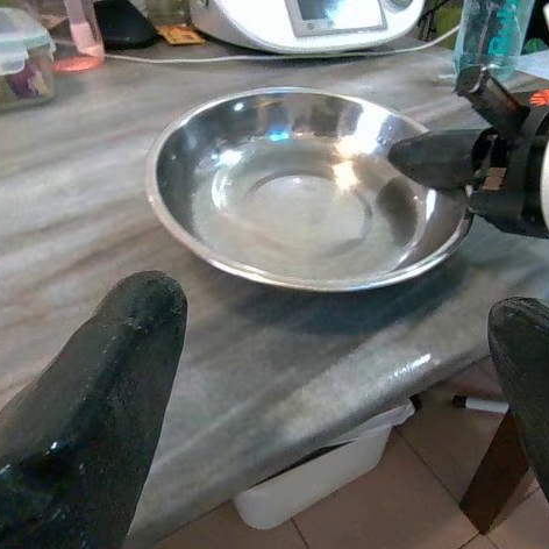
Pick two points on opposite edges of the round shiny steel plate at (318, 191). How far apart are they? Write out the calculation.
Physical size: about 16.6 cm
Endpoints: (148, 163), (469, 216)
Apparent size = sqrt((469 - 148)^2 + (216 - 163)^2) = 325 px
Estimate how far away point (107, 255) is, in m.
0.262
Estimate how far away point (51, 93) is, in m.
0.437
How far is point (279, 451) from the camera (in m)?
0.181
